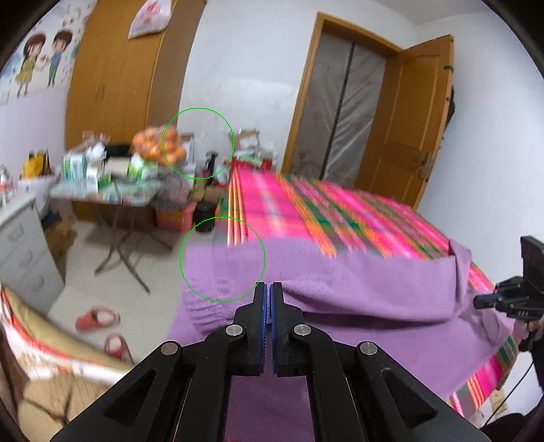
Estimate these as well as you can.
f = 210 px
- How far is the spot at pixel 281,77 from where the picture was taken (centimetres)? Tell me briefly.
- It's 132.0 centimeters away.
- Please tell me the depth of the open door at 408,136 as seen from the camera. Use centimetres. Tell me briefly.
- Looks like 115.5 centimeters.
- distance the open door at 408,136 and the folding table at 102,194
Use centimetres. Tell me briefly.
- That's roughly 180.6 centimeters.
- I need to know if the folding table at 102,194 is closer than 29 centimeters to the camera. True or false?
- False
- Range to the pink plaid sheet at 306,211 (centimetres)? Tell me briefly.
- Its depth is about 45.0 centimeters.
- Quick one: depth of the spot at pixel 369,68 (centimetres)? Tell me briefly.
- Looks like 143.4 centimeters.
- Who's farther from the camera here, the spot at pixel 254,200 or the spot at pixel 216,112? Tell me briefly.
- The spot at pixel 216,112 is further away.
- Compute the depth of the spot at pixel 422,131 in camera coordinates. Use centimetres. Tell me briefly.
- Depth: 99.5 centimeters.
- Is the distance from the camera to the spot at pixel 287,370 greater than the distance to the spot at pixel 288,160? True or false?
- False
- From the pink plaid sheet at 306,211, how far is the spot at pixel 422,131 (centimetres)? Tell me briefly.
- That's roughly 124.5 centimeters.
